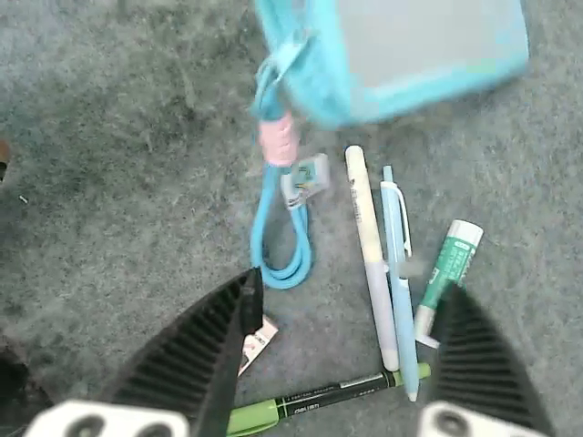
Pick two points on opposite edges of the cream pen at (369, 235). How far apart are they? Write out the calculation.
Real size: about 14.4 cm
Edge pixels: (353, 146), (395, 371)
Size in the image = sqrt((395 - 353)^2 + (371 - 146)^2) = 229 px
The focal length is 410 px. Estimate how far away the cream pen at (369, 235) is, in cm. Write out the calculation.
Depth = focal length * real size / size in the image = 410 * 14.4 / 229 = 25.8 cm
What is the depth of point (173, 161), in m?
0.242
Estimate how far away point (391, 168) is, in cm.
26.5
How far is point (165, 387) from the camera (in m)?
0.083
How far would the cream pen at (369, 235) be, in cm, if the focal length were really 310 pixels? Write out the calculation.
Depth = focal length * real size / size in the image = 310 * 14.4 / 229 = 19.5 cm
